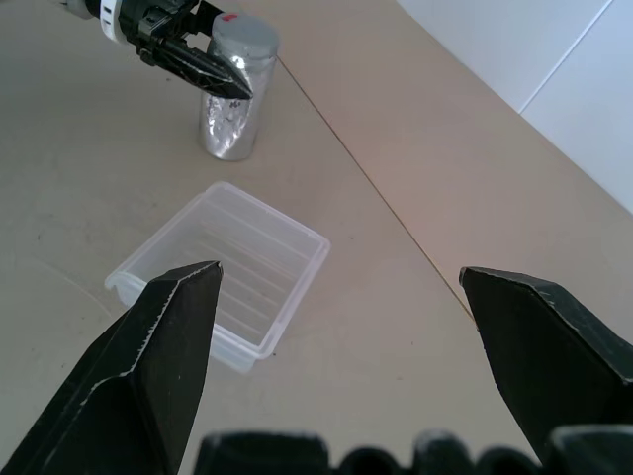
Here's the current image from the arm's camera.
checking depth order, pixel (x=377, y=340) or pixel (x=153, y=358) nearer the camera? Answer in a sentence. Pixel (x=153, y=358) is in front.
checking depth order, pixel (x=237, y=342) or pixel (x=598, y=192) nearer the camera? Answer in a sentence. Pixel (x=237, y=342) is in front.
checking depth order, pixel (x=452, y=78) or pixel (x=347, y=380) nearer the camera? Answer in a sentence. Pixel (x=347, y=380) is in front.
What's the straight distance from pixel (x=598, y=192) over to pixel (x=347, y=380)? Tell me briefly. Best guess: 0.539 m.
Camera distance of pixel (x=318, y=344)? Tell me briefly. Estimated at 0.274 m.
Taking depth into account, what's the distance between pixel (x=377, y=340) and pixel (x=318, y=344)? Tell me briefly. 0.047 m or so.
